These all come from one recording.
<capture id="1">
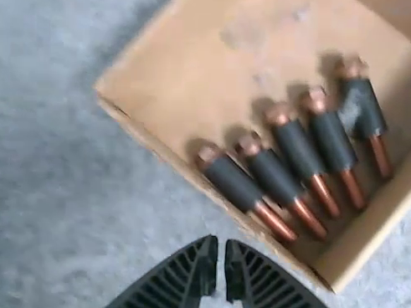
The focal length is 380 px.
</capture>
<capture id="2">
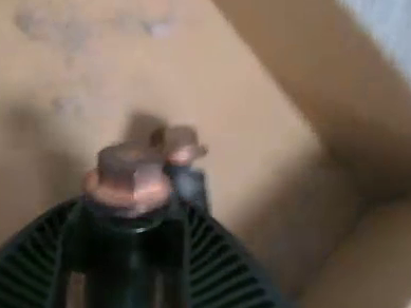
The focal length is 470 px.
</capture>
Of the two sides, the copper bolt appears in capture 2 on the left.
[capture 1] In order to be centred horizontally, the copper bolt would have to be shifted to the left.
